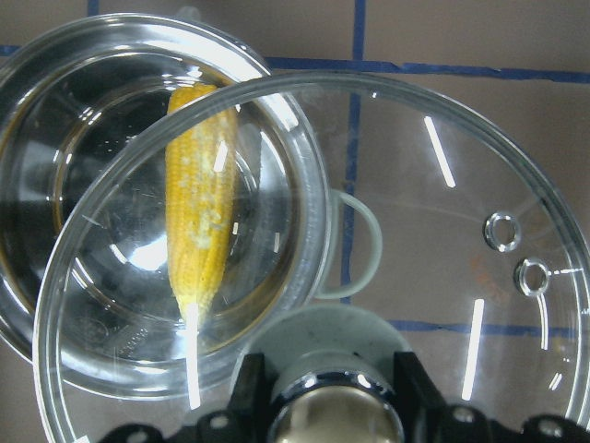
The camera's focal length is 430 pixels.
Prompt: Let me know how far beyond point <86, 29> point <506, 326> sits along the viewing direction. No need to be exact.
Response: 13 cm.

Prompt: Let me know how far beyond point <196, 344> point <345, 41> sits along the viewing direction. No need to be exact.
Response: 12 cm.

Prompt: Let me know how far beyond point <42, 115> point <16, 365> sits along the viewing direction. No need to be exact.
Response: 13 cm.

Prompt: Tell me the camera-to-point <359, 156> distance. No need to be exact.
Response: 38 cm.

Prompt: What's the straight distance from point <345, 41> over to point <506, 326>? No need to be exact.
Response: 29 cm.

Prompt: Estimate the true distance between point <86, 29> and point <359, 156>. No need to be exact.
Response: 23 cm.

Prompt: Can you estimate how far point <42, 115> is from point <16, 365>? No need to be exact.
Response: 27 cm.

